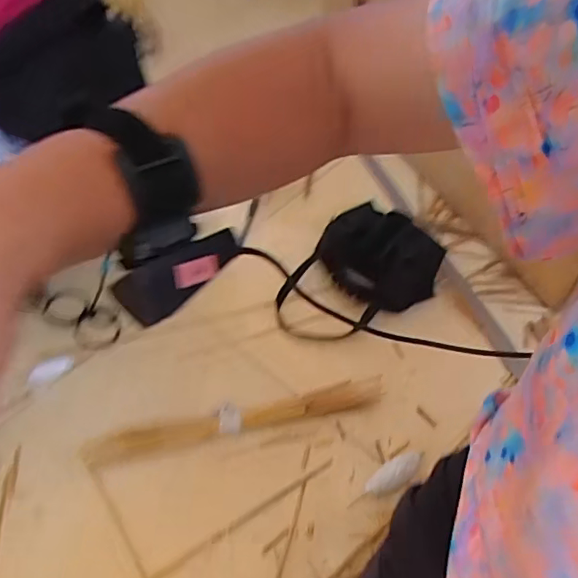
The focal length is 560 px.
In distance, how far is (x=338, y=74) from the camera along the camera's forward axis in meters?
0.298

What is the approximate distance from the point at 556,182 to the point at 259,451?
24.65 inches

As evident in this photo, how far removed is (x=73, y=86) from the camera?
2.194ft

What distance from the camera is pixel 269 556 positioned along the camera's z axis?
69.7 centimetres

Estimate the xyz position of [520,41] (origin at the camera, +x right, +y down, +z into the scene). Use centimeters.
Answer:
(9.7, -10.1, 22.8)

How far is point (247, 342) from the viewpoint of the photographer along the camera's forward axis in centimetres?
89.9

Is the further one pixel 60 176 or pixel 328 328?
pixel 328 328

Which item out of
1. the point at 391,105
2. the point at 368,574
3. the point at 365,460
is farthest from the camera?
the point at 365,460

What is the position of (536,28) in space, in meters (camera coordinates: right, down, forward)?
(0.101, -0.104, 0.222)

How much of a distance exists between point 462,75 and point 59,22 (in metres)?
0.532

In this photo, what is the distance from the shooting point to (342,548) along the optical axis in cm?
70.6

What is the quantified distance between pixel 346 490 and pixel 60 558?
37.4 cm

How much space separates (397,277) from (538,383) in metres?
0.592

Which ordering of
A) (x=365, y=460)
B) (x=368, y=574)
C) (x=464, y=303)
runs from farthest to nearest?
(x=464, y=303)
(x=365, y=460)
(x=368, y=574)

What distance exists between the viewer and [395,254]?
88.9 cm

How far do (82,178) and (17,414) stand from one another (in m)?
0.675

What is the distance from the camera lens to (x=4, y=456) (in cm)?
79.8

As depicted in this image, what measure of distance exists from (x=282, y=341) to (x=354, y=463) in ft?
0.757

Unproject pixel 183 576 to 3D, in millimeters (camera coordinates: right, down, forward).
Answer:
(-126, 356, 682)

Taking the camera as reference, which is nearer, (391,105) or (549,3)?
(549,3)

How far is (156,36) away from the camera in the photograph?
134.6 cm

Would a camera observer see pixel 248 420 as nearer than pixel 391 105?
No

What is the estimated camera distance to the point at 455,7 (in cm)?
25.2
